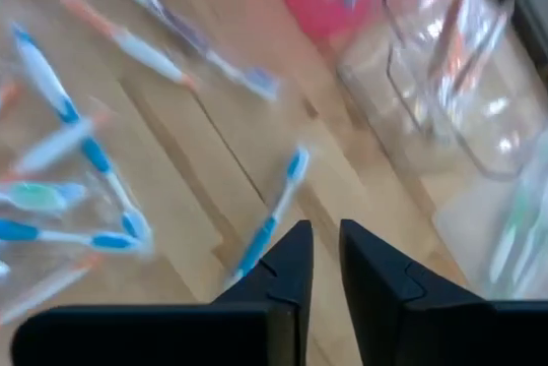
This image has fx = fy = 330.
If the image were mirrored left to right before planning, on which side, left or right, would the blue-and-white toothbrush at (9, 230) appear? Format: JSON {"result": "right"}
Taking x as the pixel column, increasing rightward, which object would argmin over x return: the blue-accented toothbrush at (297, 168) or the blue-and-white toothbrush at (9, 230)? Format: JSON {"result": "the blue-and-white toothbrush"}
